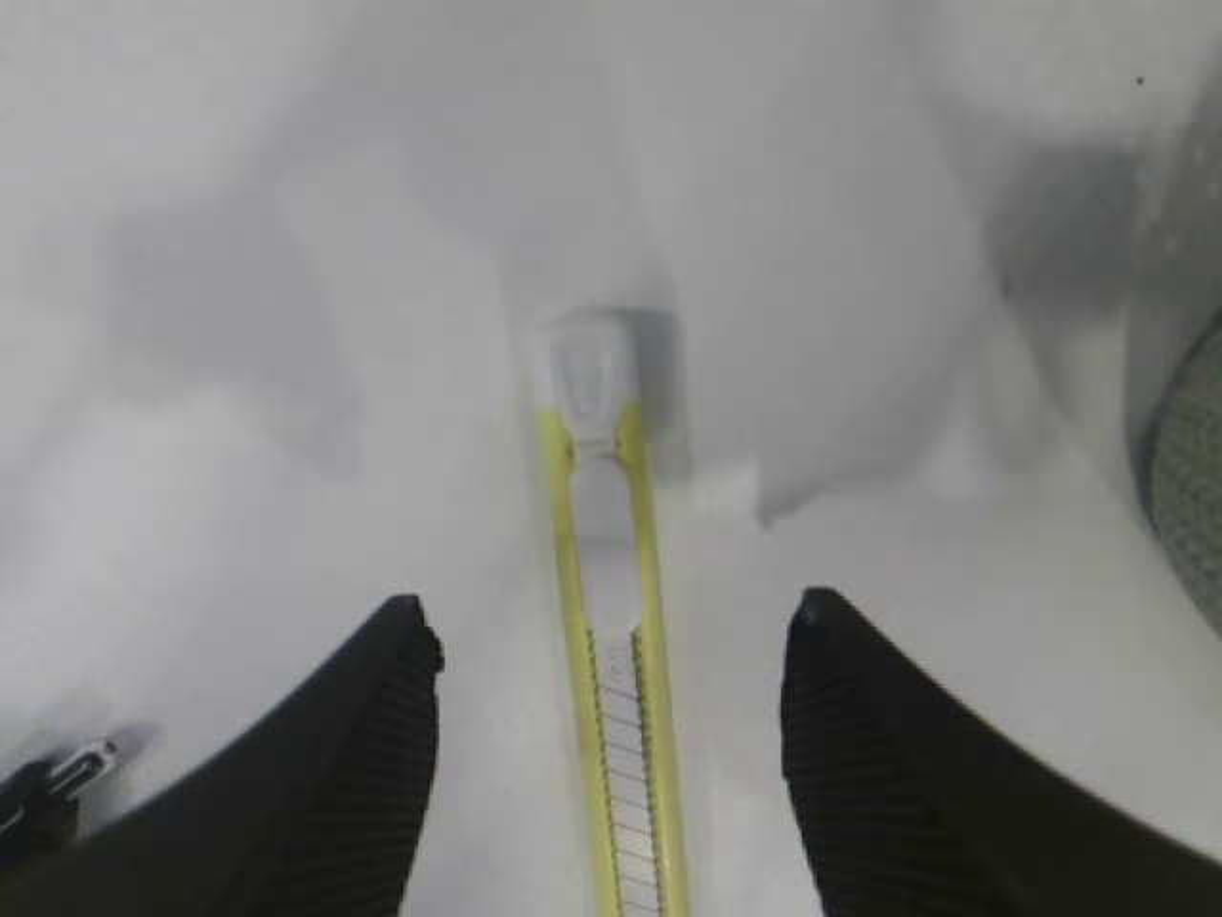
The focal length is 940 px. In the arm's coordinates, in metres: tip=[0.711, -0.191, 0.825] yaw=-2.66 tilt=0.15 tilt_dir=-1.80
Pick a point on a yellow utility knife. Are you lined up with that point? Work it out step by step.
Yellow utility knife: at (611, 633)
Where the gripper would land: (593, 563)
Error right in the image ≈ 0.003 m
Error up in the image ≈ -0.012 m
Image right, in the arm's axes = (cos(yaw), sin(yaw)) = (cos(-2.66), sin(-2.66)) = (-0.886, -0.463)
Image up, in the arm's axes = (-sin(yaw), cos(yaw)) = (0.463, -0.886)
Move = error right * image right + error up * image up = 0.003 * (-0.886, -0.463) + (-0.012) * (0.463, -0.886) = (-0.008, 0.009) m
Goal = tip + move = (0.711, -0.191) + (-0.008, 0.009) = (0.703, -0.182) m
Distance to move = sqrt((-0.008)^2 + 0.009^2) = 0.012 m
Lined up (within 0.02 m)? 0.012 < 0.02, so yes
